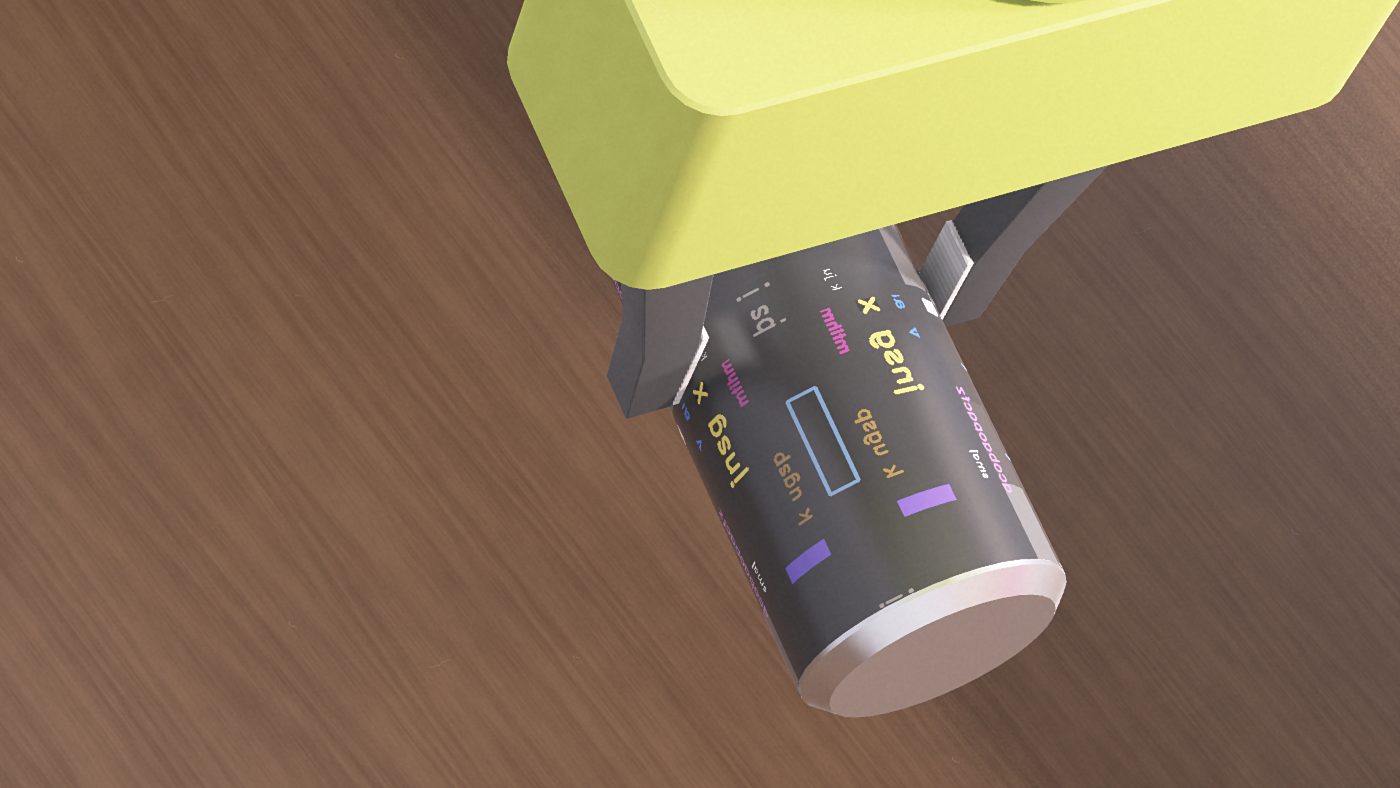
Question: Give the depth of the surface at (1269, 79) relative to the camera.
A) 1.4 m
B) 0.7 m
Answer: B) 0.7 m

Question: the depth at the surface at (457, 116)?
A) 0.9 m
B) 3.8 m
C) 1.9 m
Answer: C) 1.9 m

Question: How far apart are the surface at (1032, 690) and the surface at (779, 561) in real space, point to point?
A) 0.3 m
B) 0.2 m
C) 0.6 m
D) 1.0 m
Answer: D) 1.0 m

